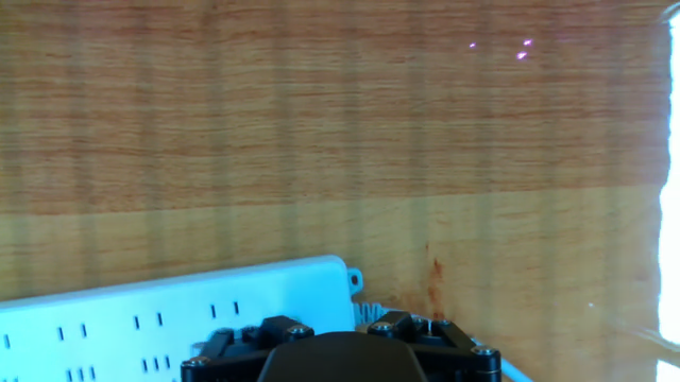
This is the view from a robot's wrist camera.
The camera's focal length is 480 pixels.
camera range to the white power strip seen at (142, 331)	0.267 m
